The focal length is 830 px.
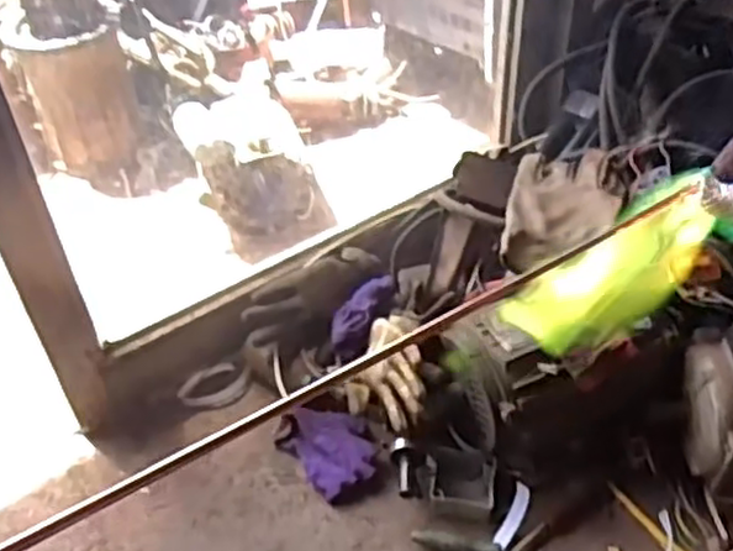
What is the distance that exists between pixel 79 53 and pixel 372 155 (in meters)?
0.53

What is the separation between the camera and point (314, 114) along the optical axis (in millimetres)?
1449

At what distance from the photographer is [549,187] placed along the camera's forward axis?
989 millimetres

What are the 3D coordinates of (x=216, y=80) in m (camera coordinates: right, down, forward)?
(-0.266, -0.345, 1.467)

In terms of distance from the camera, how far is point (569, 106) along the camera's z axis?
46.20 inches

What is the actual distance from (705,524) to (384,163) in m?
0.80

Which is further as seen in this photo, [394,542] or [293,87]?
[293,87]

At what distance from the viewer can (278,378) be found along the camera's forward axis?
103.1 cm

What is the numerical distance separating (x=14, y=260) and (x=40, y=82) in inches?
25.62

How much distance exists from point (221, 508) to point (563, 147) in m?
0.69

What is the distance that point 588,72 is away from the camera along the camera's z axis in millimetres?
1133

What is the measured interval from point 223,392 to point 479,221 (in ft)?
1.33

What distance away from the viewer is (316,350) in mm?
1075

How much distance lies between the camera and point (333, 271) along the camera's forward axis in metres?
1.09

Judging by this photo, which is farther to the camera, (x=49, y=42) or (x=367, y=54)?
(x=367, y=54)

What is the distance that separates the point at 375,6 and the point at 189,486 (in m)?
0.98

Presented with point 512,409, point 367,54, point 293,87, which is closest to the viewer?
point 512,409

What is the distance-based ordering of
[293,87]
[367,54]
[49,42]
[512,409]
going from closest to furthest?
[512,409] < [49,42] < [293,87] < [367,54]

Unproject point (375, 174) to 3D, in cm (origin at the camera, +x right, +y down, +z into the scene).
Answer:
(1.6, -17.8, 146.3)

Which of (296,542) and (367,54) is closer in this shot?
(296,542)

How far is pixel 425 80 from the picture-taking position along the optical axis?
1.55 meters

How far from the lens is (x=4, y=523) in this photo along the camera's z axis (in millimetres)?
964

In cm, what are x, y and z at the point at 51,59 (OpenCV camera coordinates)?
(-52.1, -35.6, 136.4)
